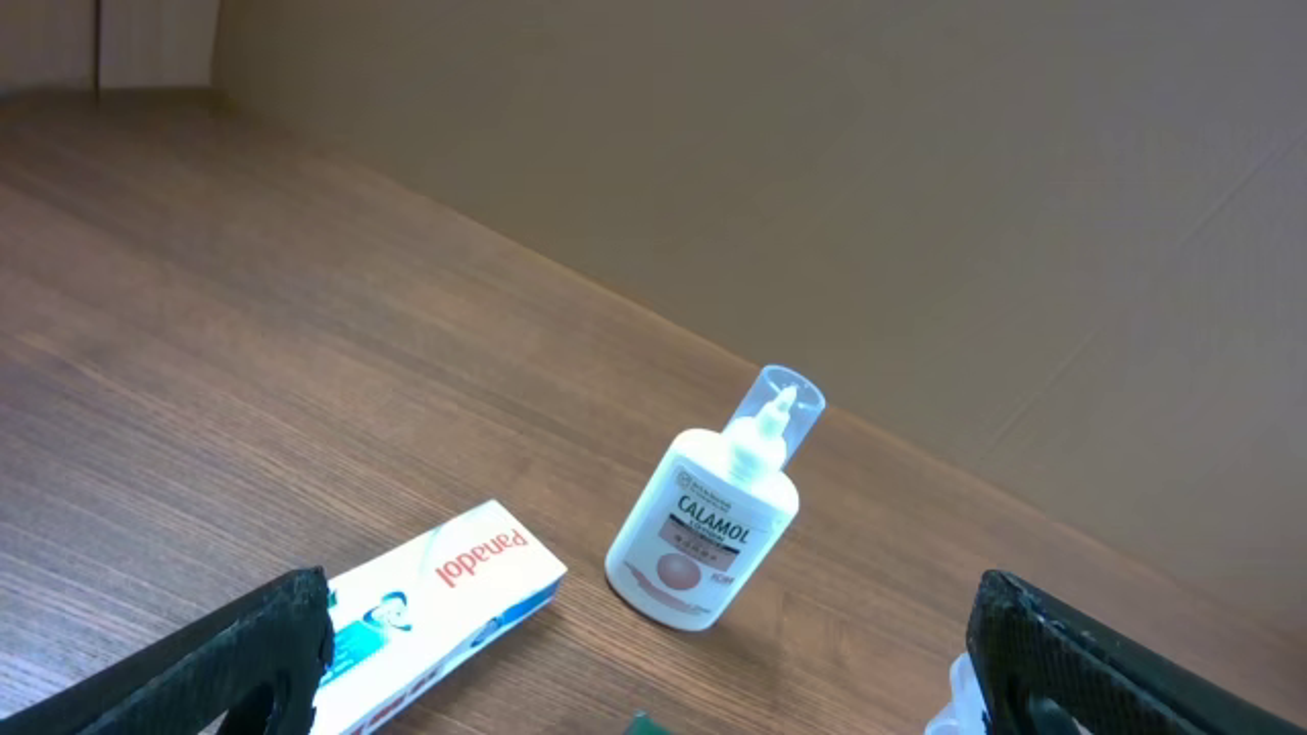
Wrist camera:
will need to grip the white label, how wide is it
(Unit: metres) Round it.
=> 0.05 metres.
how far away is the white label from the camera in this shot
(Unit: metres) Round it.
=> 0.29 metres.
